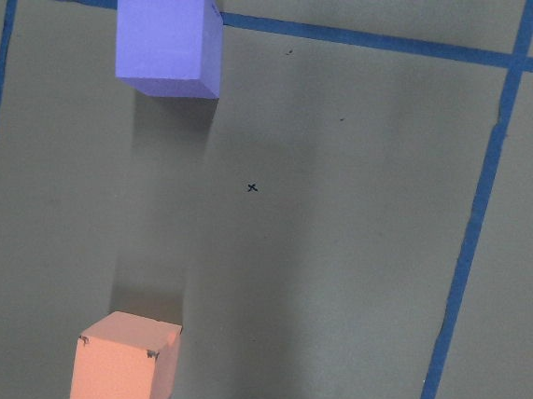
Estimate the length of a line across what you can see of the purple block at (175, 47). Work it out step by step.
Actual size ≈ 7.8 cm
Opposite edges: (117, 45), (221, 49)
Size in the image = √((221 - 117)² + (49 - 45)²) = 104 px
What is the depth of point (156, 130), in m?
0.35
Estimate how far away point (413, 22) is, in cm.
31.4
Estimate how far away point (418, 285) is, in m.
0.33
